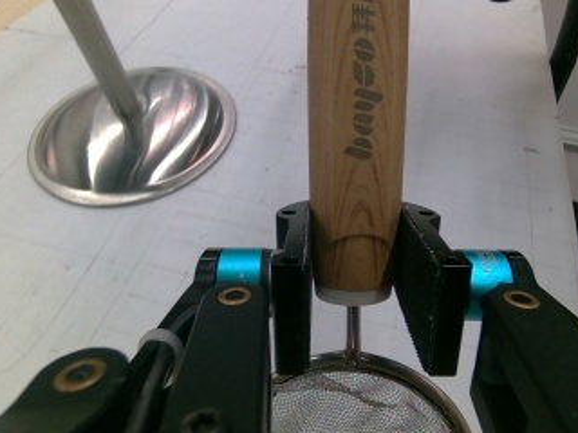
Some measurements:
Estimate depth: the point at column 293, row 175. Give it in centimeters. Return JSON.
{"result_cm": 26.7}

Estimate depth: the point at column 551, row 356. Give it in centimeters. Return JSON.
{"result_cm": 5.2}

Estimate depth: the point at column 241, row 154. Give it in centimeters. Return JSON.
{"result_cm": 28.1}

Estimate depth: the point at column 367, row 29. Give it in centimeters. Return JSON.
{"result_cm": 7.8}

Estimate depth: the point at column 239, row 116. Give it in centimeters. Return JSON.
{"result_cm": 30.5}

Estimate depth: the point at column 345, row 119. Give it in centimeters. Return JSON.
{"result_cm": 7.9}

